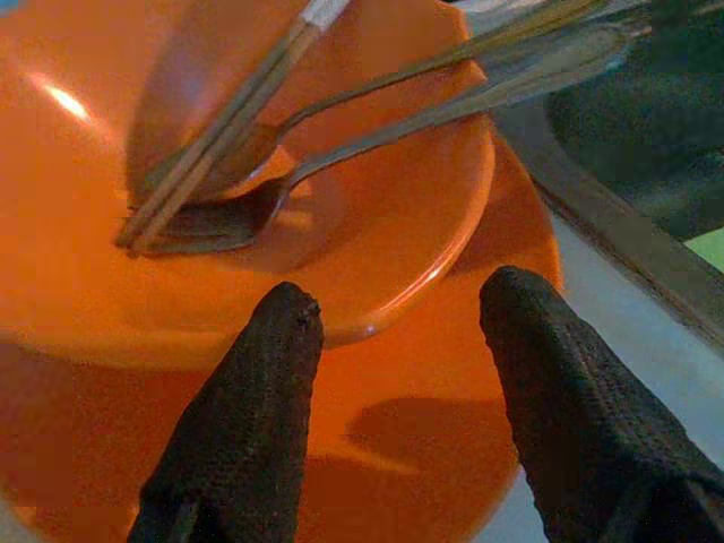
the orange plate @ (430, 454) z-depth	4.9 inches
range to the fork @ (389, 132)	5.8 inches
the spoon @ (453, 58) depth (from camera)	6.1 inches
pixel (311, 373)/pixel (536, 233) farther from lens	pixel (536, 233)
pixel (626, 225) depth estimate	7.8 inches
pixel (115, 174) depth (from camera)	7.3 inches
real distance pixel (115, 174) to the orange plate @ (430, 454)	6.3 inches
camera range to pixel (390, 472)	4.8 inches
